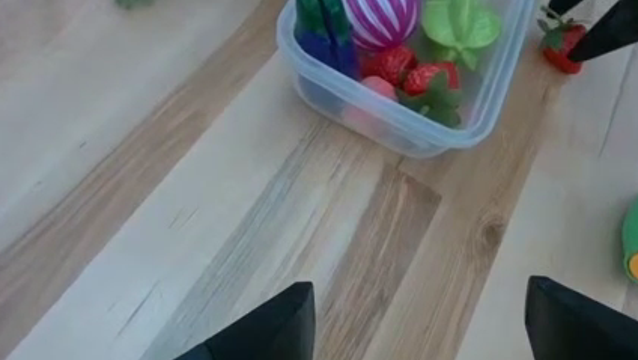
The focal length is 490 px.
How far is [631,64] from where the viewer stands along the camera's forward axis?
1.240 ft

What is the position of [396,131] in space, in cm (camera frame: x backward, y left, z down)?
(-26.6, -4.3, -2.6)

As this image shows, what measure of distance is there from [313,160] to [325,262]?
60 mm

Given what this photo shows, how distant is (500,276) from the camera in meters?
0.27

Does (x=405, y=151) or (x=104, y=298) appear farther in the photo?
(x=405, y=151)

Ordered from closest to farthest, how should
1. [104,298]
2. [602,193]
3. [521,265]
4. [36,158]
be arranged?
1. [104,298]
2. [36,158]
3. [521,265]
4. [602,193]

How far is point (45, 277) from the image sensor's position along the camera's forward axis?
0.22 m

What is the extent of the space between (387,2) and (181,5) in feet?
0.40

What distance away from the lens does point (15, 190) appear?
9.42 inches

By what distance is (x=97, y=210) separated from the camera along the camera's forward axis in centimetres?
24.2

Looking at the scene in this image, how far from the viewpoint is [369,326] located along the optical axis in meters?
0.24

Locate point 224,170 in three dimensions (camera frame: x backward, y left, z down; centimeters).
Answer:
(-26.4, 4.8, -0.4)

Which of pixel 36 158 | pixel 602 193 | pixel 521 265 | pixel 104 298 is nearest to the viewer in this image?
pixel 104 298

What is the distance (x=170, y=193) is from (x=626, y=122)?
0.32 metres

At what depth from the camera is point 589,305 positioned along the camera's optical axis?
83 mm

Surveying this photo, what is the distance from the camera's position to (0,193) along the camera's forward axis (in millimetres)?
237

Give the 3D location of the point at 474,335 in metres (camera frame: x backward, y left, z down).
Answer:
(-0.249, -0.084, 0.083)

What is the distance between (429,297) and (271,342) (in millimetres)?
195

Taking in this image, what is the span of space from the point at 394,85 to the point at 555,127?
0.433 feet

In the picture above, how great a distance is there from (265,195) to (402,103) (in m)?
0.09

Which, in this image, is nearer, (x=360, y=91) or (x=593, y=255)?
(x=360, y=91)

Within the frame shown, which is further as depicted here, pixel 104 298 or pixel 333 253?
pixel 333 253

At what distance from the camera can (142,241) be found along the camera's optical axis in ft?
0.79
